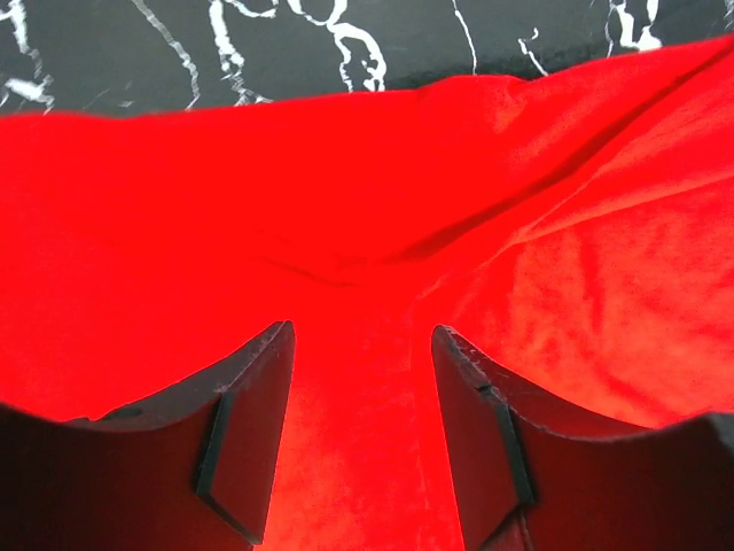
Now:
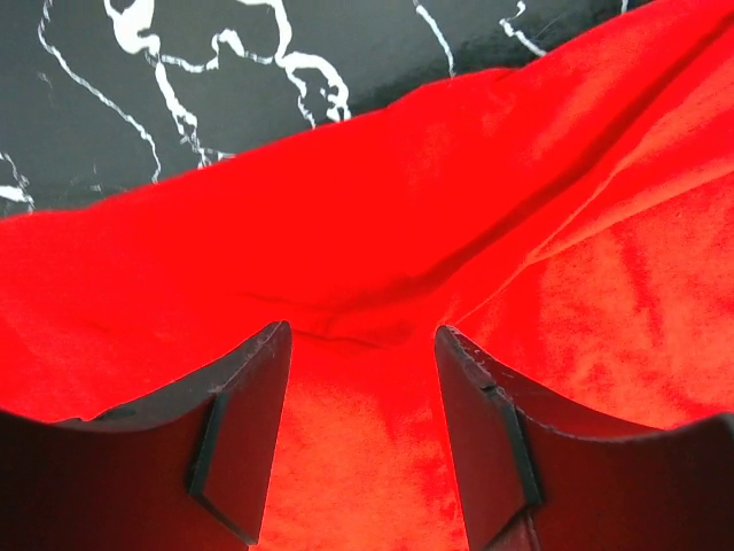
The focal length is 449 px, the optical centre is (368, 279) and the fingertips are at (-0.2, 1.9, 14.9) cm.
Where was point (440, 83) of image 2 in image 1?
[469, 77]
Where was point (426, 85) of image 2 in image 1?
[456, 76]
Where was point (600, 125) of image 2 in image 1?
[584, 139]
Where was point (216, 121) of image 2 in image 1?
[261, 66]
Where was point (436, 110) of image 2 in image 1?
[462, 99]
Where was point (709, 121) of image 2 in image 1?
[657, 153]
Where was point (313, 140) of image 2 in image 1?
[349, 103]
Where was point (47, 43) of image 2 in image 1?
out of view
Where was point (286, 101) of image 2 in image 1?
[329, 63]
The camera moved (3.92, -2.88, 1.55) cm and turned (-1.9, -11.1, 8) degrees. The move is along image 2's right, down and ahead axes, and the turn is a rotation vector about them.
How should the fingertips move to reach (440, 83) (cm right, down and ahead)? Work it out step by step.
Match in image 1: (469, 77)
Lens distortion: small
Corrected for the turn = (469, 77) rotated by (1.9, 11.1, -8) degrees = (535, 27)
Parallax in x = 535 − 440 = 95 px
Pixels from centre = 535 − 368 = 167 px
Depth = (focal length × move right − pixels from centre × move ahead) / parallax = (449 × 3.92 − 167 × 1.55) / 95 = (1760.08 − 258.85) / 95 = 1501.23 / 95 = 15.8 cm
Right of the camera = (x − centre x) × depth / focal length = (440 − 368) × 15.8 / 449 = 2.5 cm
Down from the camera = (y − centre y) × depth / focal length = (83 − 279) × 15.8 / 449 = -6.9 cm
From the fingertips = (right, down, depth) − fingertips = (2.5, -6.9, 15.8) − (-0.2, 1.9, 14.9) = (2.7, -8.8, 0.9) cm
If I closed now, would that point be between the fingertips? no
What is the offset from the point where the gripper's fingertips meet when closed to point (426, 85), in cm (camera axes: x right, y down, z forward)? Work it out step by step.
Match in image 1: (456, 76)
Lens distortion: small
Corrected for the turn = (456, 76) rotated by (1.9, 11.1, -8) degrees = (520, 29)
Parallax in x = 520 − 426 = 94 px
Pixels from centre = 520 − 368 = 152 px
Depth = (focal length × move right − pixels from centre × move ahead) / parallax = (449 × 3.92 − 152 × 1.55) / 94 = (1760.08 − 235.6) / 94 = 1524.48 / 94 = 16.2 cm
Right of the camera = (x − centre x) × depth / focal length = (426 − 368) × 16.2 / 449 = 2.1 cm
Down from the camera = (y − centre y) × depth / focal length = (85 − 279) × 16.2 / 449 = -7.0 cm
From the fingertips = (right, down, depth) − fingertips = (2.1, -7.0, 16.2) − (-0.2, 1.9, 14.9) = (2.3, -8.9, 1.3) cm
If I closed now, would that point be between the fingertips? no
